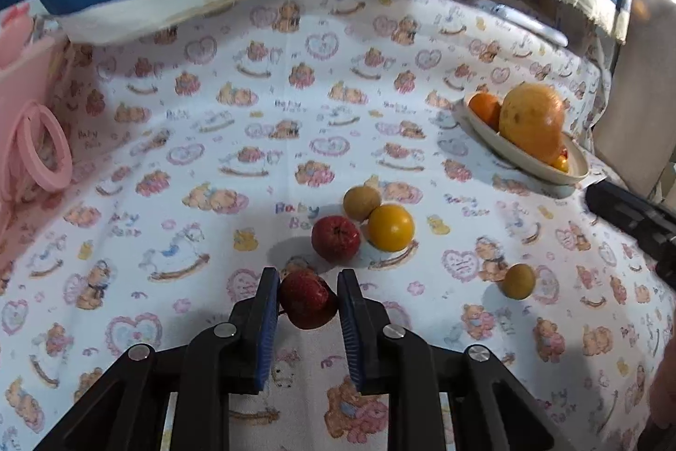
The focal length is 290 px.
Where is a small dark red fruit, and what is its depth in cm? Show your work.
Position in the image: (307, 302)
Endpoints: (286, 314), (327, 284)
Size in pixels = √((327 − 286)² + (314 − 284)²) = 51 px
True size ≈ 2.0 cm
Distance = focal length × true size / size in pixels = 290 × 2.0 / 51 = 11.4 cm
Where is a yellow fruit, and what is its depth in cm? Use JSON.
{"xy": [391, 227], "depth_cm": 15.6}
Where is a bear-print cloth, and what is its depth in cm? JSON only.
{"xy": [212, 151], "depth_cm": 24.4}
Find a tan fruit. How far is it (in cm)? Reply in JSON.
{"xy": [360, 202], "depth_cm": 17.6}
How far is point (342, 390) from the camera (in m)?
0.111
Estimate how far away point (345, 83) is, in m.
0.320
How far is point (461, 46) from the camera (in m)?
0.279
